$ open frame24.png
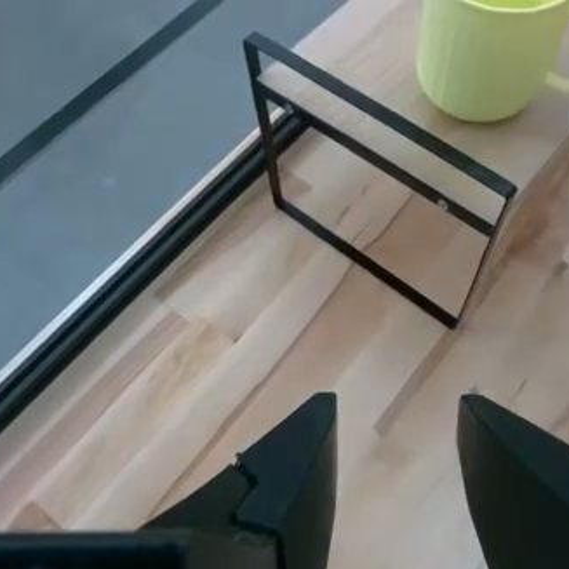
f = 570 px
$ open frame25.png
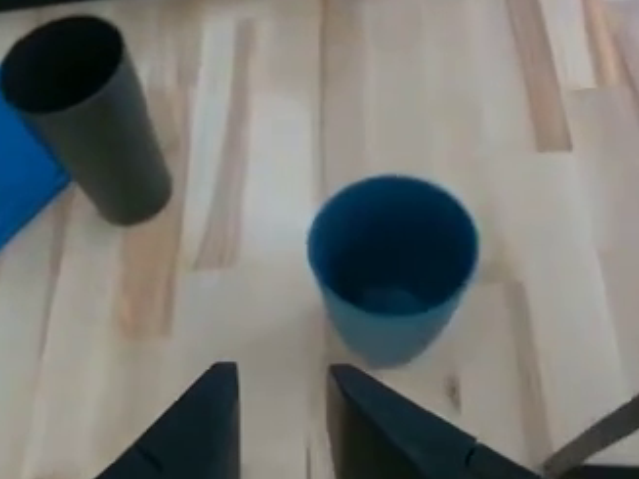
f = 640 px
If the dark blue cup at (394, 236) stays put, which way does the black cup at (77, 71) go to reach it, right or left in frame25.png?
right
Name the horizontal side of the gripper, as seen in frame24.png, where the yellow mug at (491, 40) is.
right
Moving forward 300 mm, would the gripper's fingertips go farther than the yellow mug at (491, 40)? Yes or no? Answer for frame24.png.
yes
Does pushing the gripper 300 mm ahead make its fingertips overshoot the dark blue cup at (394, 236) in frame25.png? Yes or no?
yes
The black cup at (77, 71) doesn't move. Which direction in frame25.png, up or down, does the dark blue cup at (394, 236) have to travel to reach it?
up
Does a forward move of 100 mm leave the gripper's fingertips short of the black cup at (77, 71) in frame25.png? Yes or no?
yes
